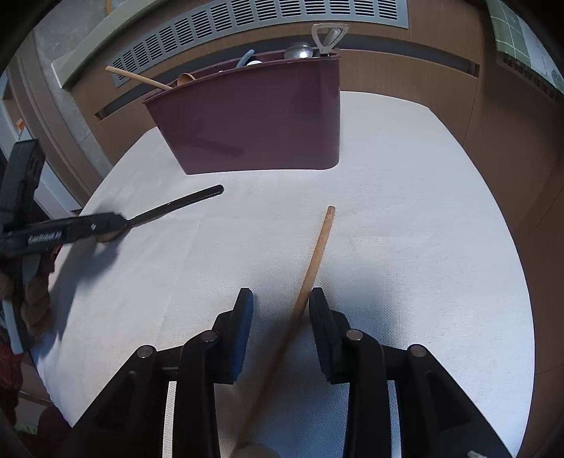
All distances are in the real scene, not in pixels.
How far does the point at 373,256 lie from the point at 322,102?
0.386 feet

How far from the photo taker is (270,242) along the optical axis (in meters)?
0.155

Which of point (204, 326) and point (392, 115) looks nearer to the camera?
point (204, 326)

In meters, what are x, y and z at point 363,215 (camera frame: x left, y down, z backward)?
(-0.063, -0.018, -0.154)

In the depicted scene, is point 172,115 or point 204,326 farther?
point 172,115

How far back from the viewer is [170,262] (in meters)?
0.160

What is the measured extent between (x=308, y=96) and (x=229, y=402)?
209 mm

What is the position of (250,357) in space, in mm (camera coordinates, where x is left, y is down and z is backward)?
(18, 68, -112)

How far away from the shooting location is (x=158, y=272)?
157 mm

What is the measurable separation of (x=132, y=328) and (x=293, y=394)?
0.425 feet

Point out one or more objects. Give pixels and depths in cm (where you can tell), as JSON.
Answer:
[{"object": "white-clothed table", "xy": [423, 229], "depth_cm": 13.8}, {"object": "maroon holder", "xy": [254, 116], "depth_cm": 15.6}, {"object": "grey vent grille", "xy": [282, 13]}, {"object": "black handle", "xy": [176, 204], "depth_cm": 19.7}]

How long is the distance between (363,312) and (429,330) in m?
0.046

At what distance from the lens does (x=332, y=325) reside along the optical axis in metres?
0.085

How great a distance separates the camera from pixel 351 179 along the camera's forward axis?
7.03 inches

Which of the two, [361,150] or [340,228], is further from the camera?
[361,150]

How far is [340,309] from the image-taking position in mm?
119

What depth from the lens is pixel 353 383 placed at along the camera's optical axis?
0.055m

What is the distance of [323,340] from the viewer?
81mm
